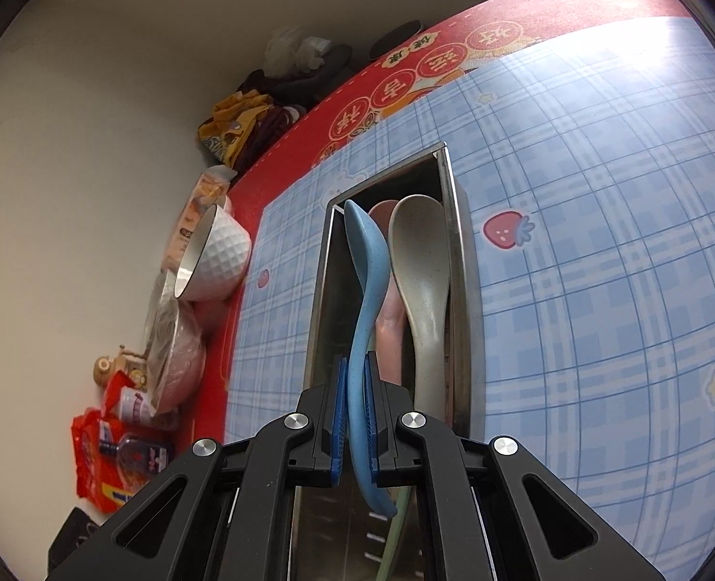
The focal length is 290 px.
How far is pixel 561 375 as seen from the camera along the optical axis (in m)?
0.103

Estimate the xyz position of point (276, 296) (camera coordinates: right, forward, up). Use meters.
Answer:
(-0.084, 0.295, -0.006)

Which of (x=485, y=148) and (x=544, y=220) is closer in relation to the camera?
(x=544, y=220)

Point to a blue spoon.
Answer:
(366,283)

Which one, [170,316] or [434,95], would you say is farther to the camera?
[170,316]

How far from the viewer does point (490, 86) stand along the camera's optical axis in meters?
0.185

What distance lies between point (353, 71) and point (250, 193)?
729 mm

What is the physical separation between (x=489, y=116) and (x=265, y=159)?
0.467 meters

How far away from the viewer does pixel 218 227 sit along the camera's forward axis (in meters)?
0.337

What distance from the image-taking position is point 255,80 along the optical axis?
789mm

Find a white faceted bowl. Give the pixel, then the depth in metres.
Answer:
(214,260), 0.334 metres

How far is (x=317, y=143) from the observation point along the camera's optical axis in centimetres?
37.2

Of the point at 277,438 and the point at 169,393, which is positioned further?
the point at 169,393

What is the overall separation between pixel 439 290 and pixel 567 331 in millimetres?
68

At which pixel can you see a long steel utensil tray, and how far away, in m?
[458,245], 0.118 m

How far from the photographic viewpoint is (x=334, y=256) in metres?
0.188

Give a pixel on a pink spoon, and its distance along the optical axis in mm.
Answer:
(388,317), 156 mm

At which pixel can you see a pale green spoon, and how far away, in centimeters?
(422,274), 15.0 centimeters

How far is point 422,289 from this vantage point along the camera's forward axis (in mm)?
148

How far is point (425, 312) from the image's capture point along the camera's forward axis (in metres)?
0.141

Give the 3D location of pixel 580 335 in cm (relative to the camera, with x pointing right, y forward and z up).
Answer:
(9.9, 10.2, -2.0)

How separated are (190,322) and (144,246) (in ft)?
1.437
